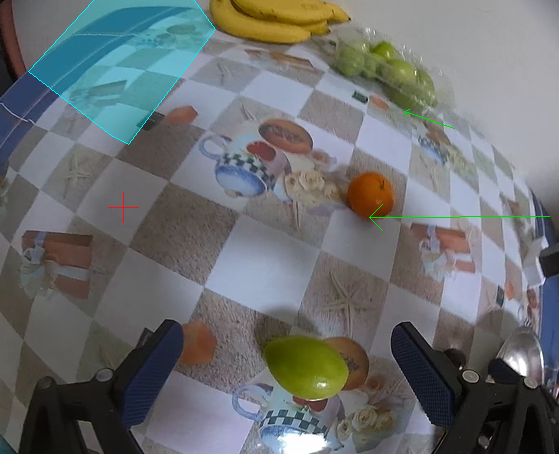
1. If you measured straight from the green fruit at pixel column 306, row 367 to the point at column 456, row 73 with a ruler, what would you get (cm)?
49.1 centimeters.
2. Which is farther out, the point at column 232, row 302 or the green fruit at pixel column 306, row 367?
The point at column 232, row 302.
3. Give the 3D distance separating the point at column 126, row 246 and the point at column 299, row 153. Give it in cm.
16.6 centimeters.
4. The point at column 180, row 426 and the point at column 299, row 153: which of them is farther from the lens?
The point at column 299, row 153.
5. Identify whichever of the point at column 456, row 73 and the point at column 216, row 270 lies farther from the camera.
The point at column 456, row 73.
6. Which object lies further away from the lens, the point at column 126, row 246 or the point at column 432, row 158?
The point at column 432, row 158.
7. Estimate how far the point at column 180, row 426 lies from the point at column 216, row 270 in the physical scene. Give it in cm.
11.7 centimeters.
